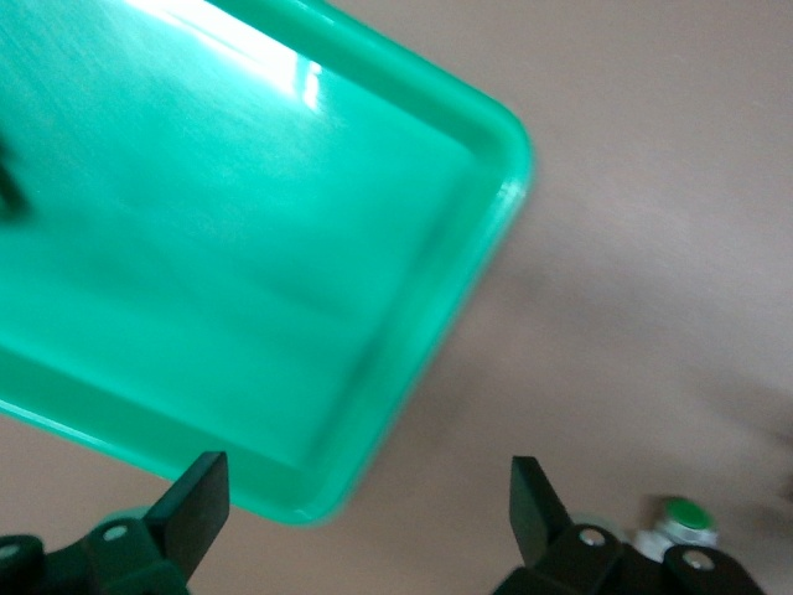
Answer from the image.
From the end effector's own viewpoint, up or down to point at the tray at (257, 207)? Up
What's the sideways correction so the jaws line up with the tray? Left: 63 mm
How far ahead of the fingertips is the tray, measured along the gripper's pointing direction? 90 mm
